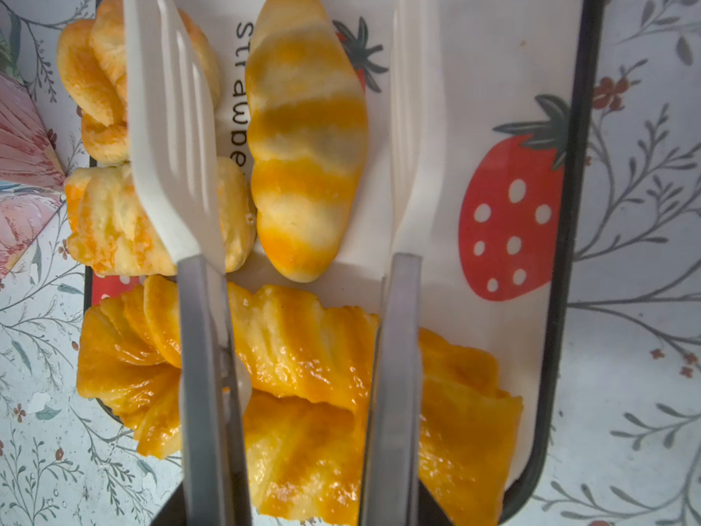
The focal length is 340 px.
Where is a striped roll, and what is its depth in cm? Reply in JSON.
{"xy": [306, 144], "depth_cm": 14.7}
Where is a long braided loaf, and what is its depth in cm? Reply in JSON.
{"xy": [293, 386], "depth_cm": 15.4}
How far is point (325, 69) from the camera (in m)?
0.147
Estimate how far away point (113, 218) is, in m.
0.178
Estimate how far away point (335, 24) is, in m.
0.176
